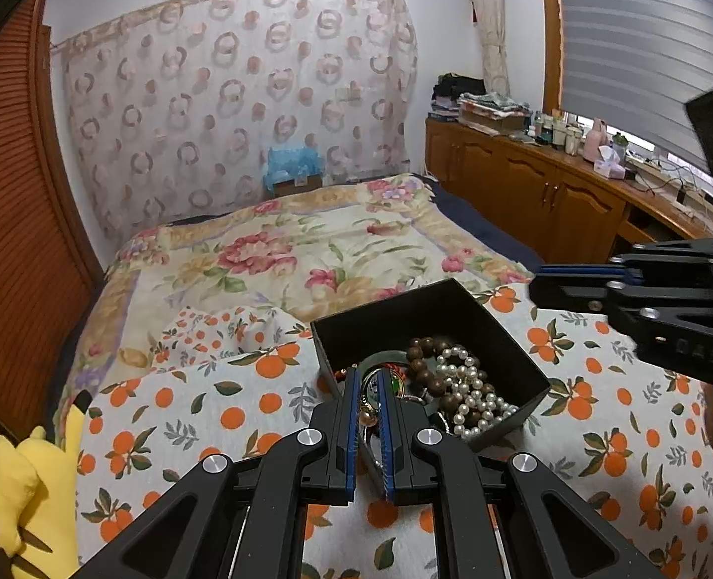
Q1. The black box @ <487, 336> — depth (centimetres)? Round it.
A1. around 22 centimetres

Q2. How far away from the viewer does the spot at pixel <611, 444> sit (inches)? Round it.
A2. around 7 inches

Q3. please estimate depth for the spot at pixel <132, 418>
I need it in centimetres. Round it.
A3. around 21 centimetres

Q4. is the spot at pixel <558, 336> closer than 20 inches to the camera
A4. yes

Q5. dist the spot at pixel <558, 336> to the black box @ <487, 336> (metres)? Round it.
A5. around 0.11 metres

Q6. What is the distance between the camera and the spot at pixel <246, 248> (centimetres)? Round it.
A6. around 101 centimetres

